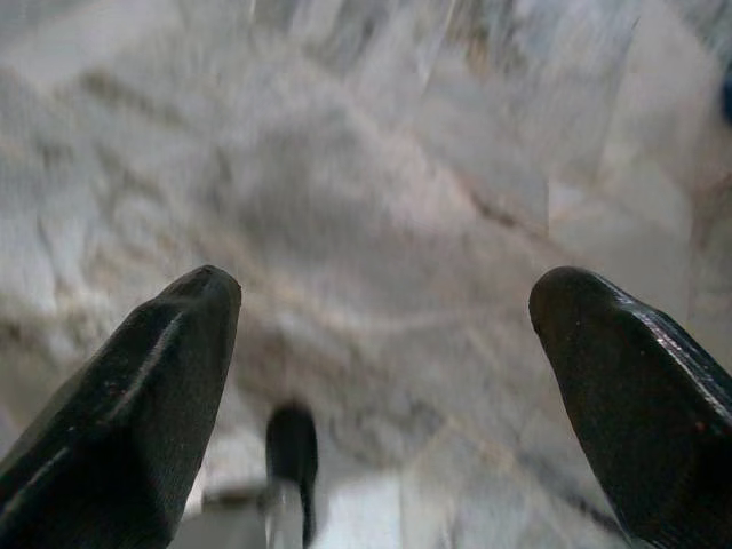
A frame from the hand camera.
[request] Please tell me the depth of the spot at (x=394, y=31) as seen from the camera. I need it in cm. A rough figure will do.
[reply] 77
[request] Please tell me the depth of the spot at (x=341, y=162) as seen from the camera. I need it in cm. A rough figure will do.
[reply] 72
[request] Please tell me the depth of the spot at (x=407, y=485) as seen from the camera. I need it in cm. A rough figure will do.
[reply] 64
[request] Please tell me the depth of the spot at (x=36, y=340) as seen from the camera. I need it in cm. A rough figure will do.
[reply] 65
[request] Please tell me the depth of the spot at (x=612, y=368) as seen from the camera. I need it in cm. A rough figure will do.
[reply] 7
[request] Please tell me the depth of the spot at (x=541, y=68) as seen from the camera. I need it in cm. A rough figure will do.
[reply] 78
